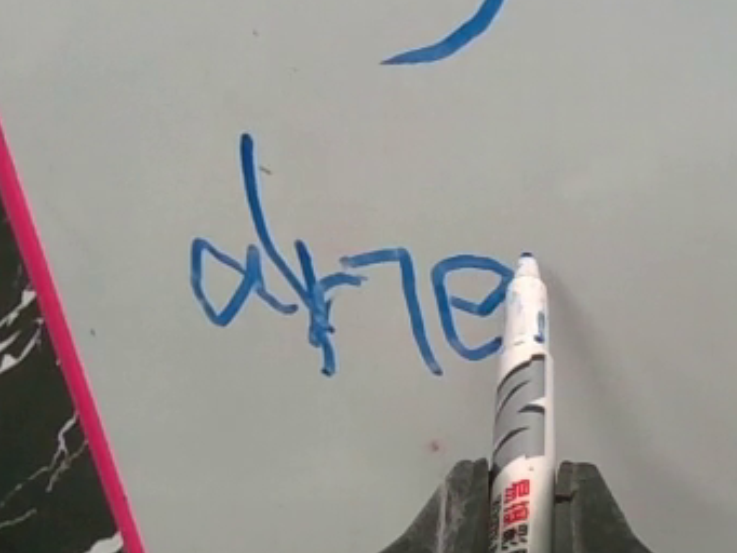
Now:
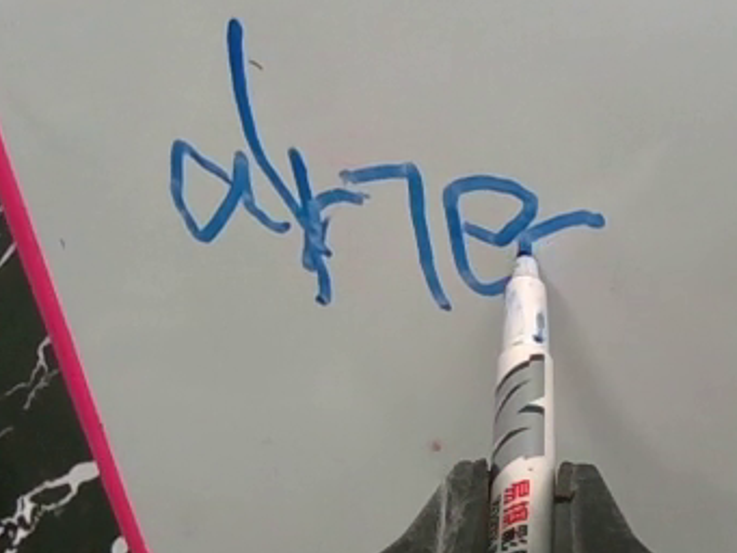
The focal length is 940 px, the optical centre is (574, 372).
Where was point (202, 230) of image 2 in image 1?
[218, 315]
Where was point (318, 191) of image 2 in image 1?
[322, 275]
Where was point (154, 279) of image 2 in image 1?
[176, 361]
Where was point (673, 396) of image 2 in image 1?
[643, 440]
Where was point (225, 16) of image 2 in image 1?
[238, 130]
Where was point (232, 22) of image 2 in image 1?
[244, 136]
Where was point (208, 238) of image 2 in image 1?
[224, 322]
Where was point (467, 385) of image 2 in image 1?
[458, 443]
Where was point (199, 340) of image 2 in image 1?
[217, 413]
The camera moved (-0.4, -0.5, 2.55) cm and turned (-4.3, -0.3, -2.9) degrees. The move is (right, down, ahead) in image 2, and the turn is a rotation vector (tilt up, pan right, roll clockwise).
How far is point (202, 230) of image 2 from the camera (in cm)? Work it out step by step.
In image 1: (218, 315)
Lens distortion: small
Without the rotation = (218, 315) rotated by (4.3, 0.3, 2.9) degrees = (226, 226)
Disparity in x = 226 - 202 = 24 px
Pixels from centre = 226 - 574 = -348 px
Depth = (focal length * move right - pixels from centre * move ahead) / disparity = (940 * (-0.4) - (-348) * 2.55) / 24 = (-376 - (-887.4)) / 24 = 511.4 / 24 = 21.3 cm
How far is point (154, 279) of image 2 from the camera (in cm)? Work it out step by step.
In image 1: (176, 361)
Lens distortion: small
Without the rotation = (176, 361) rotated by (4.3, 0.3, 2.9) degrees = (183, 270)
Disparity in x = 183 - 154 = 29 px
Pixels from centre = 183 - 574 = -391 px
Depth = (focal length * move right - pixels from centre * move ahead) / disparity = (940 * (-0.4) - (-391) * 2.55) / 29 = (-376 - (-997.05)) / 29 = 621.05 / 29 = 21.4 cm
